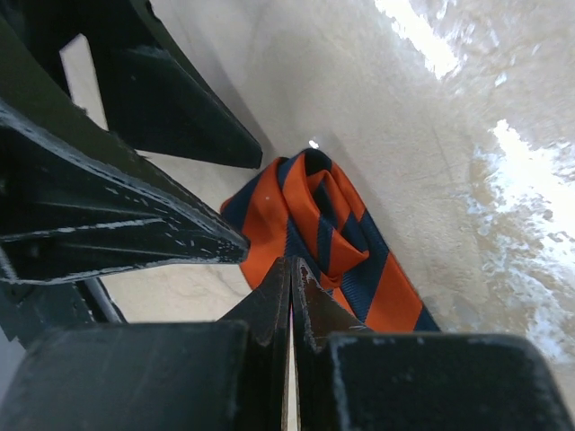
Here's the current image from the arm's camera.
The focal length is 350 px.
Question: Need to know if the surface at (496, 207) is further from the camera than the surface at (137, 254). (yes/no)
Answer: Yes.

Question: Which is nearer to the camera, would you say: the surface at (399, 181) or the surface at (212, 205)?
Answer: The surface at (399, 181), by the look of it.

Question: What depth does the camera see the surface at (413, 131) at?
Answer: I'd say 17.0 centimeters.

